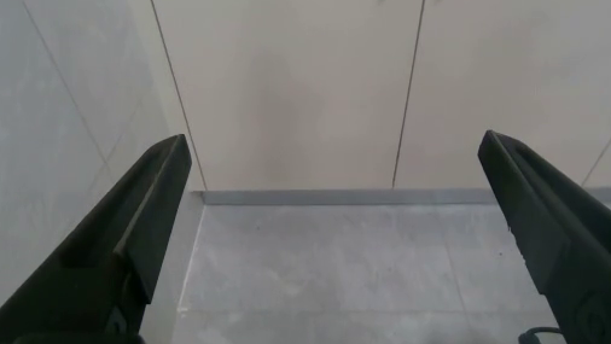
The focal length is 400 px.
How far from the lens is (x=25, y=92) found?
43.0 centimetres

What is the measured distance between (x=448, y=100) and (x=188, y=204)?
57.6 centimetres

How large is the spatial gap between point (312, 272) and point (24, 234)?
53.9cm

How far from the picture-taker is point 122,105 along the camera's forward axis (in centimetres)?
60.4

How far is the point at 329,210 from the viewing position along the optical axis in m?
0.953

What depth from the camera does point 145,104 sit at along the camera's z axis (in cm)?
66.5

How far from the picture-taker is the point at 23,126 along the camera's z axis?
428 millimetres

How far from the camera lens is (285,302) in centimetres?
79.6

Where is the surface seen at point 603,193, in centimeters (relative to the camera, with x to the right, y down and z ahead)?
(71.5, 5.2, 93.2)

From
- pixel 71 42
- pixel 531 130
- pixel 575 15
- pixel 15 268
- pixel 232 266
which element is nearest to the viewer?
pixel 15 268

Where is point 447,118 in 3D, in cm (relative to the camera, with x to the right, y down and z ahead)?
(26.1, -9.8, 71.9)

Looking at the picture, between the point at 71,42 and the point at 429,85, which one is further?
the point at 429,85

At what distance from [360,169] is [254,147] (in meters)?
0.222

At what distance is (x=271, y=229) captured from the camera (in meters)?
0.915

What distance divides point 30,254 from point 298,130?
1.489 feet

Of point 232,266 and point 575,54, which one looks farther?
point 232,266

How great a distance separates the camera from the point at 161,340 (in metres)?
0.708

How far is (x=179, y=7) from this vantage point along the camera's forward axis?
579 millimetres

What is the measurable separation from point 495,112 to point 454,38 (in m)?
0.182

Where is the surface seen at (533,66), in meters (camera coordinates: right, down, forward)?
(0.379, -0.175, 0.644)

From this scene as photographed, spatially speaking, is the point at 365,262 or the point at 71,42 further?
the point at 365,262

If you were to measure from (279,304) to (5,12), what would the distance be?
2.092 ft

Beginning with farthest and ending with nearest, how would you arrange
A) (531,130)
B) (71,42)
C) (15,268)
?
(531,130) → (71,42) → (15,268)
